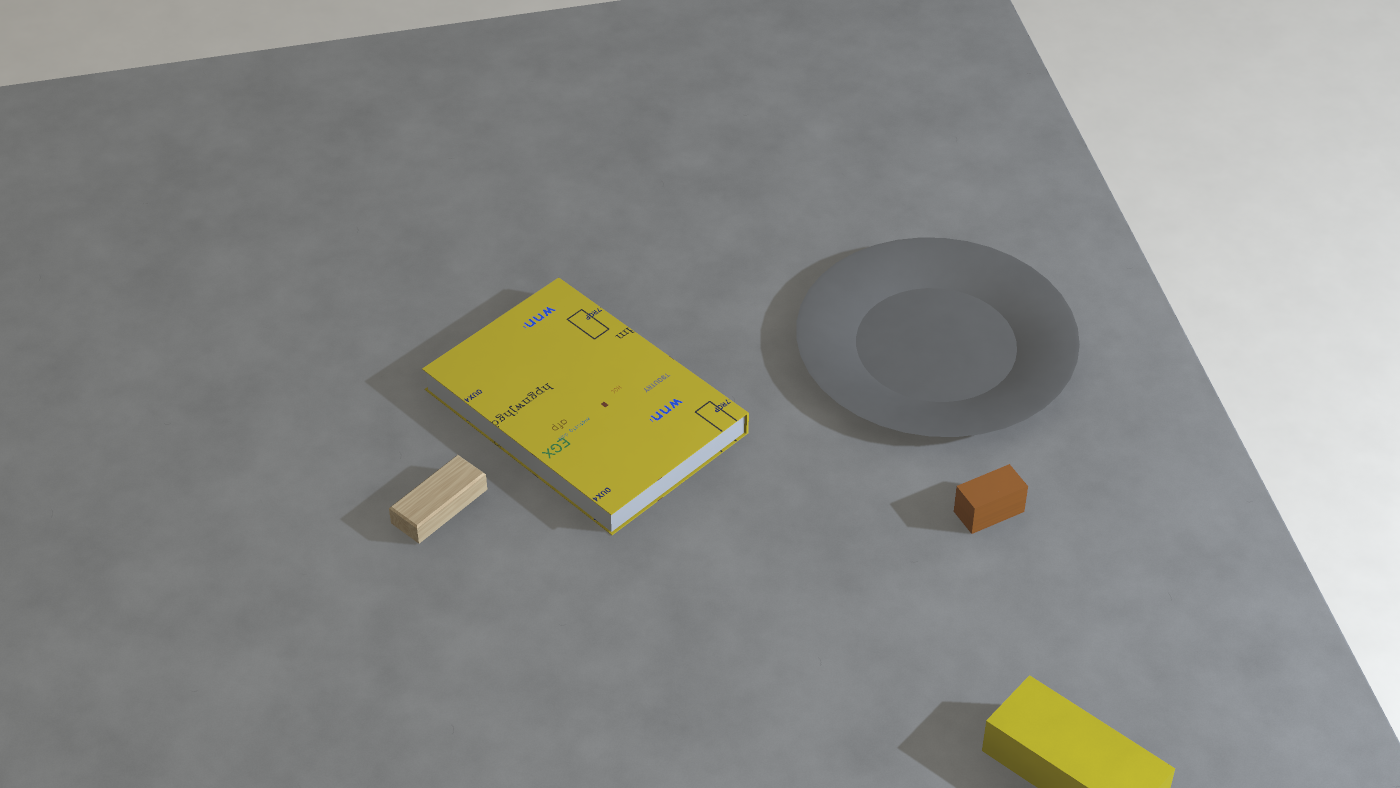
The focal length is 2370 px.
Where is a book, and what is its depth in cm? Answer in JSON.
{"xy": [586, 404], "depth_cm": 168.3}
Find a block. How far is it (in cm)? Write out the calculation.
Location: (438, 499)
Opposite edges: (399, 529), (476, 468)
Span in the image = sqrt((476 - 399)^2 + (529 - 468)^2) = 98 px
Actual span ≈ 7.0 cm
Distance from the camera = focal length * actual span / span in the image = 2370 * 7.0 / 98 = 169.3 cm
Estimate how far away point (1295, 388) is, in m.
2.686
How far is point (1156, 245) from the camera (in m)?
2.850
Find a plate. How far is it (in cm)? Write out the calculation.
Location: (937, 337)
Opposite edges: (796, 337), (1078, 337)
Span in the image = 1078 - 796 = 282 px
Actual span ≈ 20.7 cm
Distance from the camera = focal length * actual span / span in the image = 2370 * 20.7 / 282 = 174.0 cm
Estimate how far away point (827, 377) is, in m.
1.713
